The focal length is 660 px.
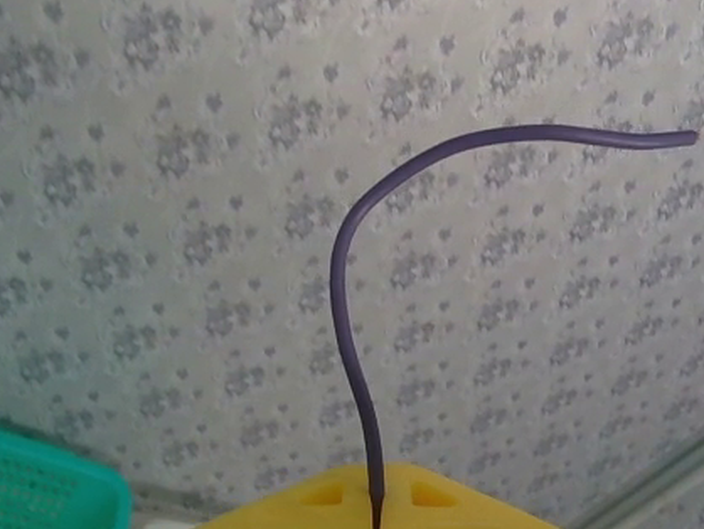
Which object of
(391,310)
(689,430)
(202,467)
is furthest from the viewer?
(689,430)

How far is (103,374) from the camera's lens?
0.624m

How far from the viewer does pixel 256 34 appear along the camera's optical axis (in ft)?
1.476

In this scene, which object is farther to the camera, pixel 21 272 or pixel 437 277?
pixel 437 277

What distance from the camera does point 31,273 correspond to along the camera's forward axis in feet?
1.773

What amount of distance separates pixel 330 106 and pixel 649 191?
0.311m

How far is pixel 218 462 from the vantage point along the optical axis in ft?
2.412

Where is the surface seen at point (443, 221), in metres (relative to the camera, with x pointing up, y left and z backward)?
(0.038, -0.081, -0.578)

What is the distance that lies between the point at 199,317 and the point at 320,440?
0.755 feet

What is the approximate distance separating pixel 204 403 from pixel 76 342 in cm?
14.3

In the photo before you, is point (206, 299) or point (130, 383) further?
point (130, 383)

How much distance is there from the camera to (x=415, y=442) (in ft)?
2.546

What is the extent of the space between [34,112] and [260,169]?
6.40 inches

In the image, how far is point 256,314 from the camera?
0.609 metres

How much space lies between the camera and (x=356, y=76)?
481mm

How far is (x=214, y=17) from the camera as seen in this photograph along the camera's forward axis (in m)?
0.439

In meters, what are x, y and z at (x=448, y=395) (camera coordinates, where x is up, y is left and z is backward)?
(-0.144, -0.107, -0.731)
